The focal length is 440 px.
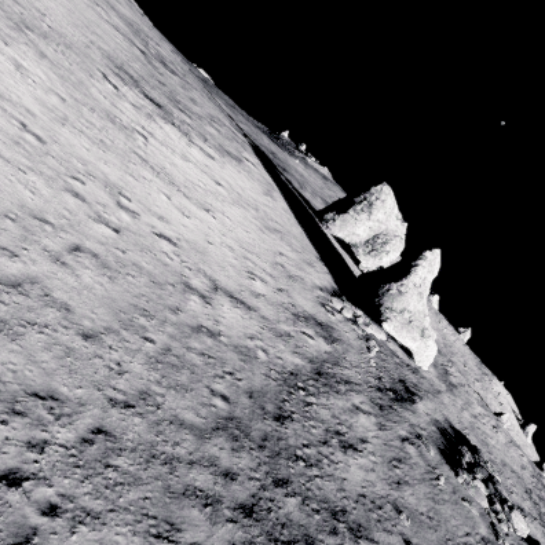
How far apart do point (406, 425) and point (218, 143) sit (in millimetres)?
21207

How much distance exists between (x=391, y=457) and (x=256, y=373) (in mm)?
7530

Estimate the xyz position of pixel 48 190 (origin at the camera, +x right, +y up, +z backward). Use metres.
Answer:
(-7.03, 2.55, -13.22)

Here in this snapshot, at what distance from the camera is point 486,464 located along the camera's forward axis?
2443 cm

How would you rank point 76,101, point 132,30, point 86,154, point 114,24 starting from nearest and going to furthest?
point 86,154 → point 76,101 → point 114,24 → point 132,30

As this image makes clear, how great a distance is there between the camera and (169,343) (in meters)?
13.3

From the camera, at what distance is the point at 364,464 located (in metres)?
16.9

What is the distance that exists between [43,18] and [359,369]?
2245cm

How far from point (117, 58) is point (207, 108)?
11179 millimetres

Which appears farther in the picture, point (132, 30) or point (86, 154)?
point (132, 30)

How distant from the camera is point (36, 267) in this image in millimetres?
10892

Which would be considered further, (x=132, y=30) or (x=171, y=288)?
(x=132, y=30)

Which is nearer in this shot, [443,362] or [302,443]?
[302,443]

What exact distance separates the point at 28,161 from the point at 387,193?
32.8 metres

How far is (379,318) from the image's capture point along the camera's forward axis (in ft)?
91.0

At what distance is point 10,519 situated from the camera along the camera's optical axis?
6.41 metres

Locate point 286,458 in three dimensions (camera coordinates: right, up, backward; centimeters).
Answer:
(41, -594, -1364)

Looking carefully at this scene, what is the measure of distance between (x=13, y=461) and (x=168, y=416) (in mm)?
4470

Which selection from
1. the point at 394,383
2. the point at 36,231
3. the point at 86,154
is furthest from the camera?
the point at 394,383

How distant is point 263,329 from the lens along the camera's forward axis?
60.8ft

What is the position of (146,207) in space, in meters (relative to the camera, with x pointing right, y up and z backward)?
(-5.19, 2.61, -17.67)

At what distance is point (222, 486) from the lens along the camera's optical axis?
425 inches

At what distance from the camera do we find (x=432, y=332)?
105ft
